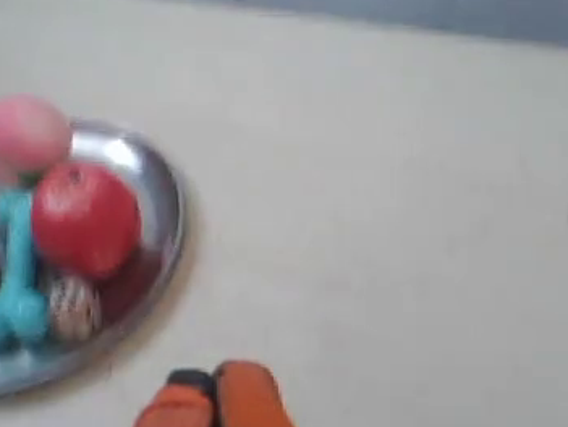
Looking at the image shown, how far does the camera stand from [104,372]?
1.748ft

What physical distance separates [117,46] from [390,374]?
458 mm

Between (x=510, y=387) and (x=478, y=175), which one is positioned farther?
(x=478, y=175)

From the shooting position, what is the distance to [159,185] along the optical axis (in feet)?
2.094

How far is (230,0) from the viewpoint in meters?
0.946

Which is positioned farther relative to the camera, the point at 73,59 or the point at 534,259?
the point at 73,59

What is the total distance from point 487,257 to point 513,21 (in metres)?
0.356

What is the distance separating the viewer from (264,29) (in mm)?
783

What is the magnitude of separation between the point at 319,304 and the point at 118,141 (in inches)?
9.75

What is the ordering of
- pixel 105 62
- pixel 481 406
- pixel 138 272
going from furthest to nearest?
pixel 105 62, pixel 138 272, pixel 481 406

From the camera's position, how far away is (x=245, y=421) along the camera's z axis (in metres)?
0.096

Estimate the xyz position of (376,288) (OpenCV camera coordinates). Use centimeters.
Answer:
(6.3, 5.2, 55.7)

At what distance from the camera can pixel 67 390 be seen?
52.6cm

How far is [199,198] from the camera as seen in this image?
63.6 centimetres

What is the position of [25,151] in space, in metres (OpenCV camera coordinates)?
(-0.201, -0.048, 0.606)

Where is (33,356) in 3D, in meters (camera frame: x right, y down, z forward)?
(-0.174, 0.099, 0.542)

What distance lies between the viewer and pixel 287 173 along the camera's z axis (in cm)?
64.3

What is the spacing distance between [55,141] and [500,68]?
0.379 meters

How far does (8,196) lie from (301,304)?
256mm

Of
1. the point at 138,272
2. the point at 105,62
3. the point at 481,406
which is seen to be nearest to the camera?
the point at 481,406

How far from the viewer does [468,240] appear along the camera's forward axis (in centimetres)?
57.8

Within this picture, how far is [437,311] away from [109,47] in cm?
44.3
